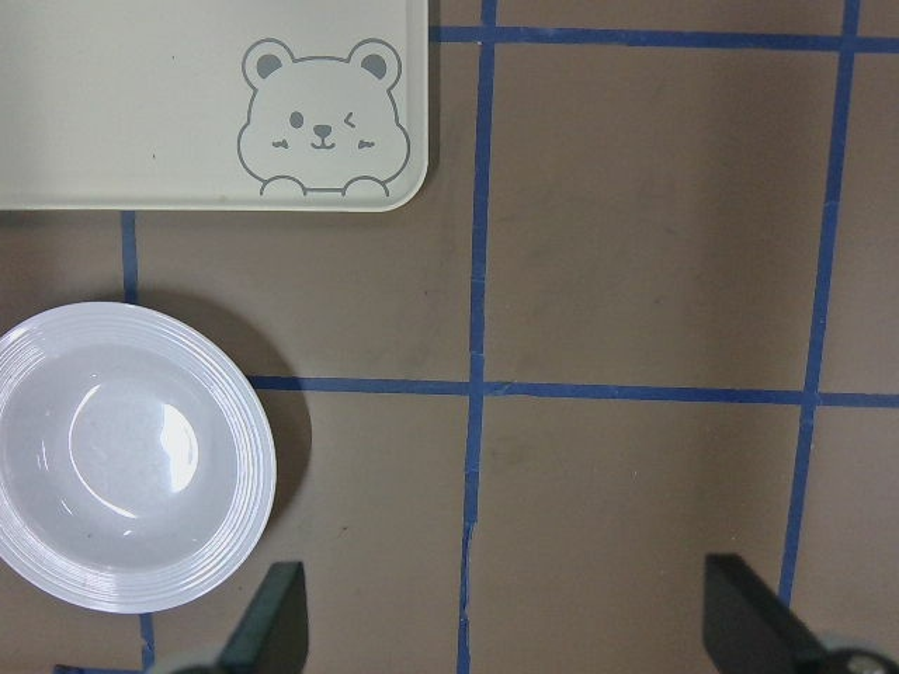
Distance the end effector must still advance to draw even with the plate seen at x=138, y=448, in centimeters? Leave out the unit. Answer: 31.1
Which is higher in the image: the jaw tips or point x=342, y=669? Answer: The jaw tips
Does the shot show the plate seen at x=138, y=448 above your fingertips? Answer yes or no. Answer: Yes
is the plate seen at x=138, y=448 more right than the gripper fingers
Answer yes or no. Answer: No
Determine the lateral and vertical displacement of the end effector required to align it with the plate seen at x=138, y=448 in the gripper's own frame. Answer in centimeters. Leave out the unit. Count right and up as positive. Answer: -24.3, -5.2
